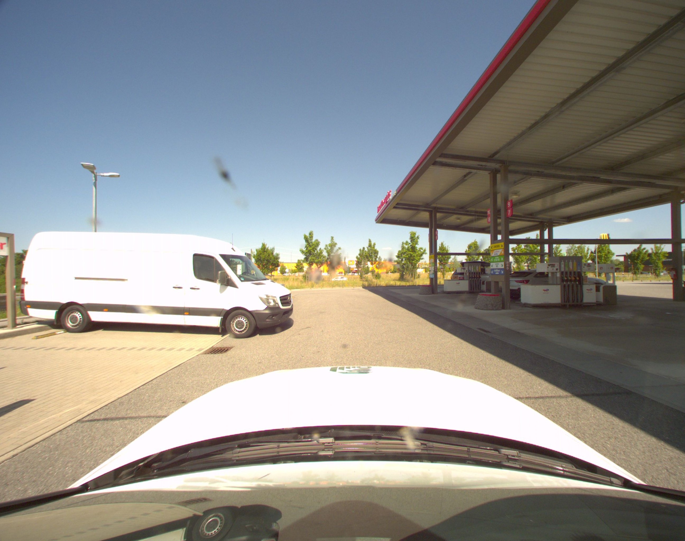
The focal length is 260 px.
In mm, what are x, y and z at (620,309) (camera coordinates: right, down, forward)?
(9734, 1432, 9123)

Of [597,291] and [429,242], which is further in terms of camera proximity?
[429,242]

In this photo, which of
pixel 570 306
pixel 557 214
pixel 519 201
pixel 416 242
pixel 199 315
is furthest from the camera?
pixel 416 242

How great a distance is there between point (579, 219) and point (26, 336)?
25513 millimetres

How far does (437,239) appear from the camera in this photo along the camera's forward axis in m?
16.7

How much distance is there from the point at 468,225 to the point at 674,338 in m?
18.5

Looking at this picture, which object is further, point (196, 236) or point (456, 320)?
point (456, 320)

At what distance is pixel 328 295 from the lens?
1724 cm

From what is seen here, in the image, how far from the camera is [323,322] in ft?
26.2

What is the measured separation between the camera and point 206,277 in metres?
6.42

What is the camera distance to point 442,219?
20535 mm

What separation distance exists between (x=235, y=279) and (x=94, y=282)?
3652 millimetres

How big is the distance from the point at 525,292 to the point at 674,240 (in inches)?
241

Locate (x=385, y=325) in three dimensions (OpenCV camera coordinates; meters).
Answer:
(1.12, 1.61, 7.41)

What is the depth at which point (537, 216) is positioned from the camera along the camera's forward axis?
56.6ft

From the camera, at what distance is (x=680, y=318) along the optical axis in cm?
739

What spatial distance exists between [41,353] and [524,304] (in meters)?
14.1

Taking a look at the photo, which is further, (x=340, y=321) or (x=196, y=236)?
(x=340, y=321)

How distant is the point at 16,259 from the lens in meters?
6.53

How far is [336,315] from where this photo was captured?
9100 mm

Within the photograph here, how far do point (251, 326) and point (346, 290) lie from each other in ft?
55.3

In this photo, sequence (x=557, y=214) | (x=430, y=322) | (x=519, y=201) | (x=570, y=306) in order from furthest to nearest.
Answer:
(x=557, y=214) → (x=519, y=201) → (x=570, y=306) → (x=430, y=322)

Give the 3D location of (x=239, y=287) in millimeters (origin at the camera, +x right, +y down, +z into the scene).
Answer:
(-2658, 442, 6291)
